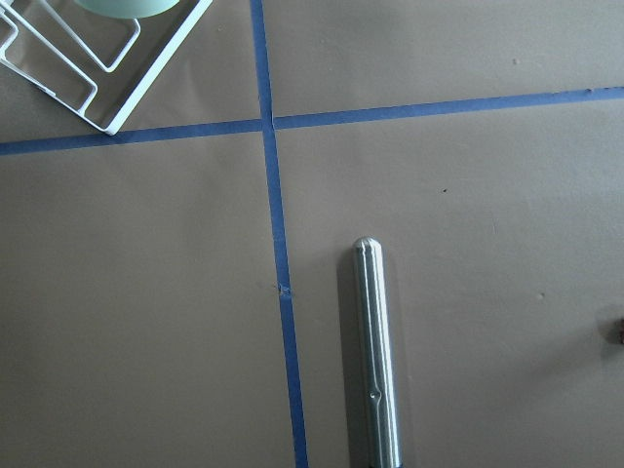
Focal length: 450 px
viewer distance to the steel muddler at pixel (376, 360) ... 34.3 cm
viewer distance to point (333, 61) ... 36.4 cm
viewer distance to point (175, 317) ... 35.4 cm
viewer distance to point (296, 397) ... 35.6 cm
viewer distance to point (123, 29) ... 35.5 cm
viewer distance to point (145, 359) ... 35.2 cm
